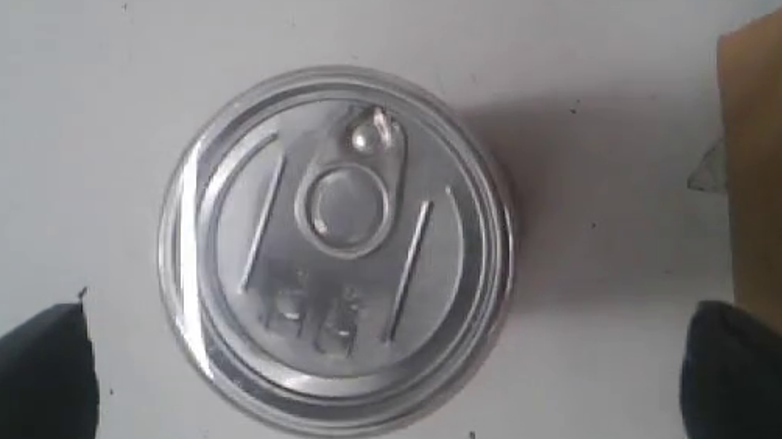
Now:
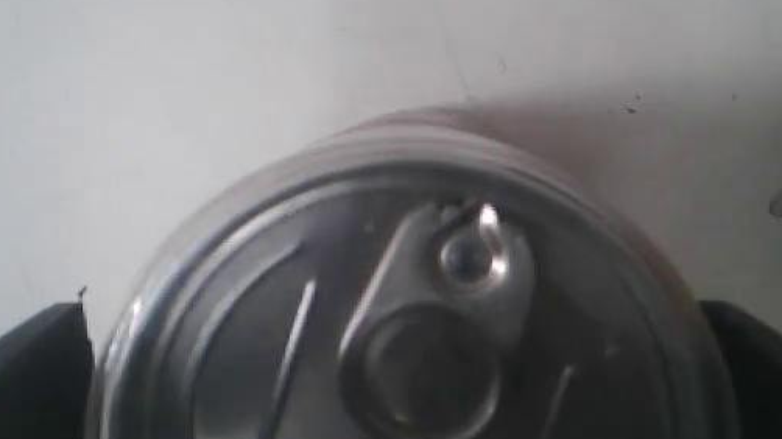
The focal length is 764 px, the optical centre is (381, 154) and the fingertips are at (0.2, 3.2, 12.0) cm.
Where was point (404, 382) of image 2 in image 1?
[335, 212]
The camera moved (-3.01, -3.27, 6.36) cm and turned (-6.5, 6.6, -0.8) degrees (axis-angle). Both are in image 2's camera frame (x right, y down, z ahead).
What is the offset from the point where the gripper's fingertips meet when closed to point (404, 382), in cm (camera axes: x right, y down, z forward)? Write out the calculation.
Match in image 1: (335, 212)
Lens distortion: small
With the camera's turn undone = (335, 212) rotated by (6.5, -6.6, 0.8) degrees = (246, 124)
Parallax in y = 124 - 382 = -258 px
Pixels from centre = 124 - 154 = -30 px
Depth = (focal length × move down - pixels from centre × move ahead) / parallax = (764 × (-3.27) - (-30) × 6.36) / (-258) = (-2498.28 - (-190.8)) / (-258) = -2307.48 / (-258) = 8.9 cm
Right of the camera = (x - centre x) × depth / focal length = (404 - 381) × 8.9 / 764 = 0.3 cm
Down from the camera = (y - centre y) × depth / focal length = (382 - 154) × 8.9 / 764 = 2.7 cm
From the fingertips = (right, down, depth) - fingertips = (0.3, 2.7, 8.9) - (0.2, 3.2, 12.0) = (0.1, -0.5, -3.1) cm
If I closed now, would that point be between the fingertips? maybe
